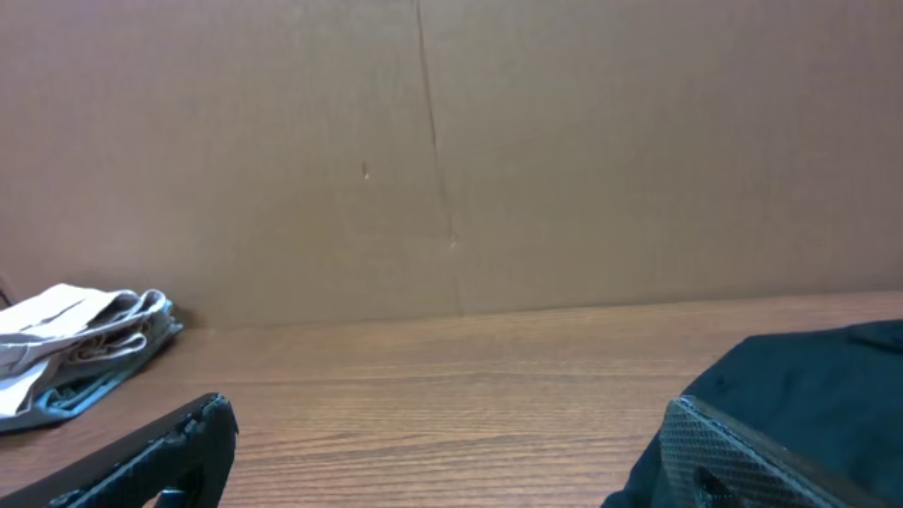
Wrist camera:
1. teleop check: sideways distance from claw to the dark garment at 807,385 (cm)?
To line the gripper up with the dark garment at 807,385, it needs to move 29.2cm right.
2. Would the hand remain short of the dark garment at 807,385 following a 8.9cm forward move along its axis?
Yes.
